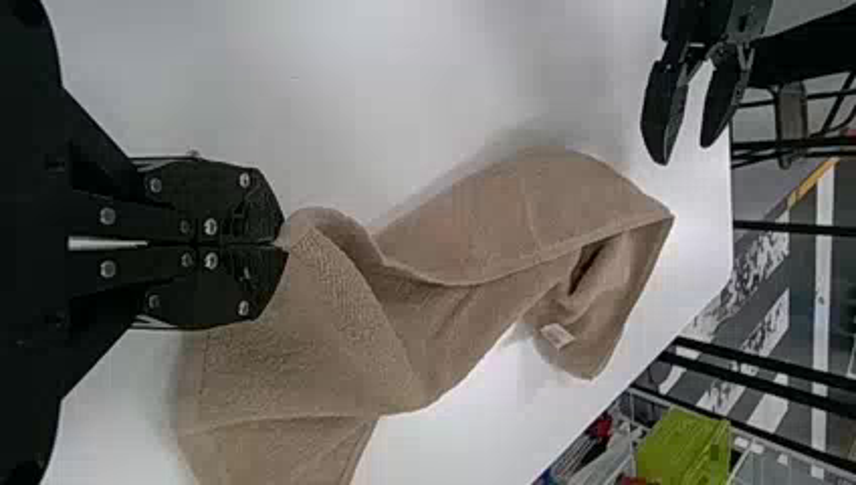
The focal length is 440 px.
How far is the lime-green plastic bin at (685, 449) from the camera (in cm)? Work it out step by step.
True size ≈ 31.7 cm
Edge pixels: (640, 446), (729, 446)
Apparent size = 729 - 640 = 89 px
Distance from the camera = focal length * true size / apparent size = 440 * 31.7 / 89 = 156.7 cm
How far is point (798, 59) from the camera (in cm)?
161.5
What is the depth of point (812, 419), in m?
4.652
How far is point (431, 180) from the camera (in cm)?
36.4
